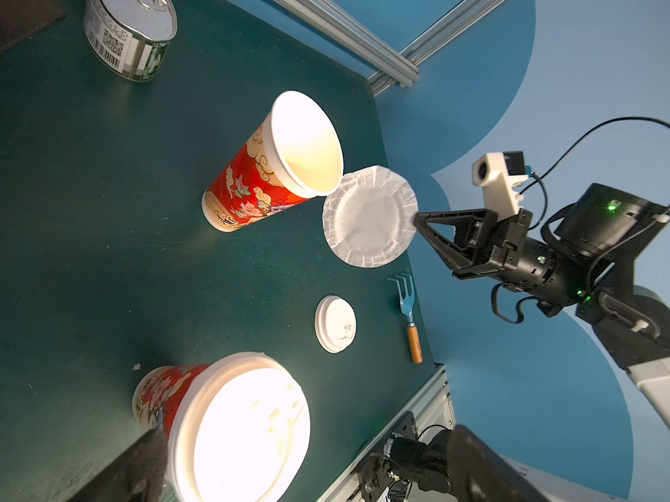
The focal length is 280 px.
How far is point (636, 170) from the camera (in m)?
0.481
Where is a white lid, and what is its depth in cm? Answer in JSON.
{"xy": [336, 321], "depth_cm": 46.8}
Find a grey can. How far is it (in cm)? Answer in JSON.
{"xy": [129, 28], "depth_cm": 26.5}
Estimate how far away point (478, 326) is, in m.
0.680
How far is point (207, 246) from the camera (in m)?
0.350
